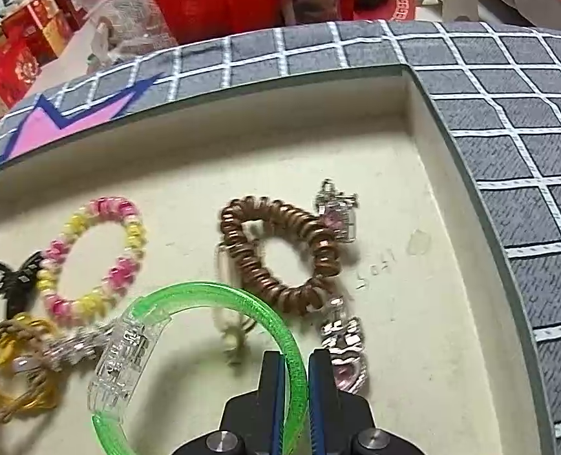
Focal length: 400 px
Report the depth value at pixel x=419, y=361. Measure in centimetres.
13.2

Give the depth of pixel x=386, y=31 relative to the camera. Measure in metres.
0.274

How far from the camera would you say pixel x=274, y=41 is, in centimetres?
29.1

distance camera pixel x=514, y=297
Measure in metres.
0.108

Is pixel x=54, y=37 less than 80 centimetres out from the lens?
Nope.

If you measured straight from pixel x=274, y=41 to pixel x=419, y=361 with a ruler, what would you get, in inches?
10.2

